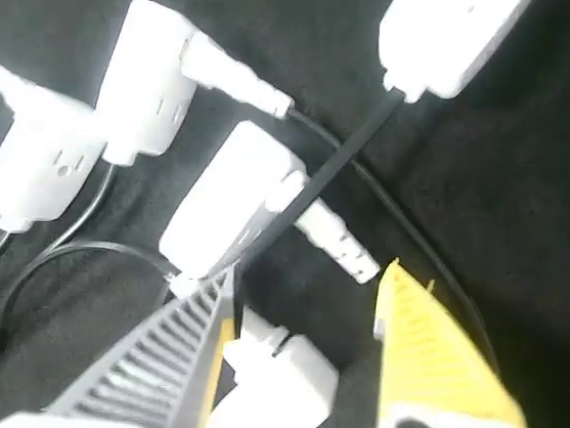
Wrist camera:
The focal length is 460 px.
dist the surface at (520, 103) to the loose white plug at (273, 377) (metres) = 0.11
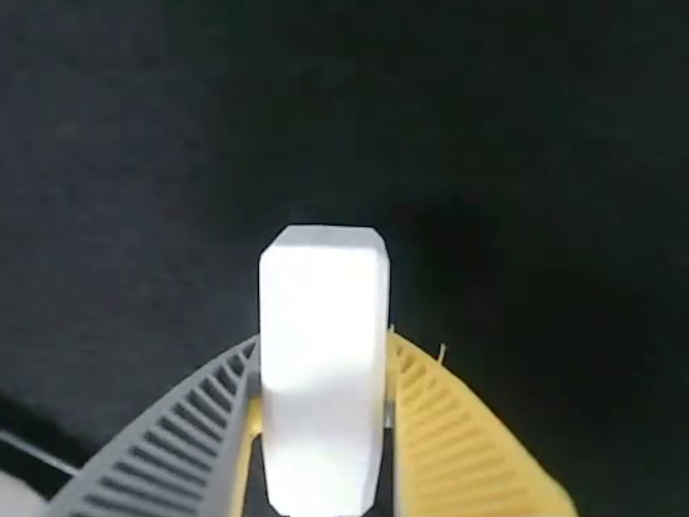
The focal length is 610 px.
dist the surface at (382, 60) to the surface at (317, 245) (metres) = 0.04
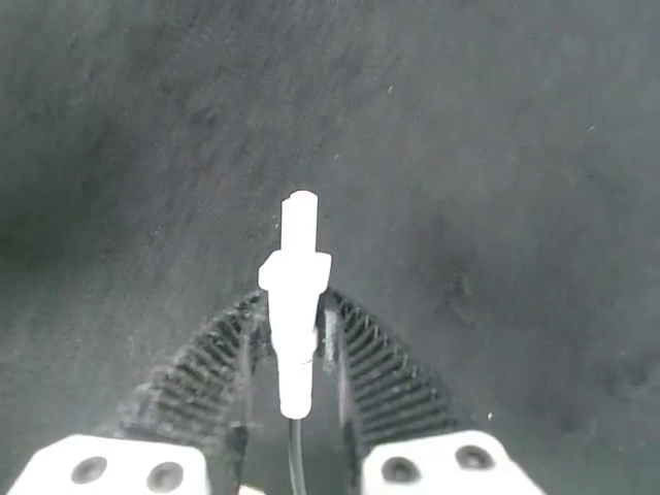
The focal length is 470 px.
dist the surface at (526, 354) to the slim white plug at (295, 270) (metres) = 0.19
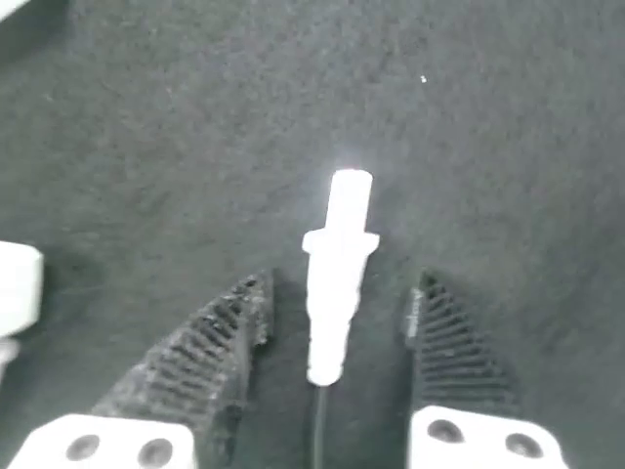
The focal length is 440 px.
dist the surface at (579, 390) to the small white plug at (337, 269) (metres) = 0.08
